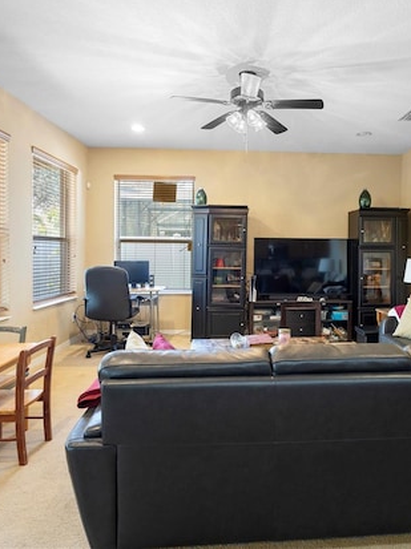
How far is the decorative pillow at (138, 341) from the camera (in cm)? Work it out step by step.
Edges: (124, 346), (149, 346)
Actual span ≈ 13.8 cm
Apparent span = 149 - 124 = 25 px
Focal length ≈ 400 px
Depth = focal length * actual span / apparent span = 400 * 13.8 / 25 = 220.8 cm
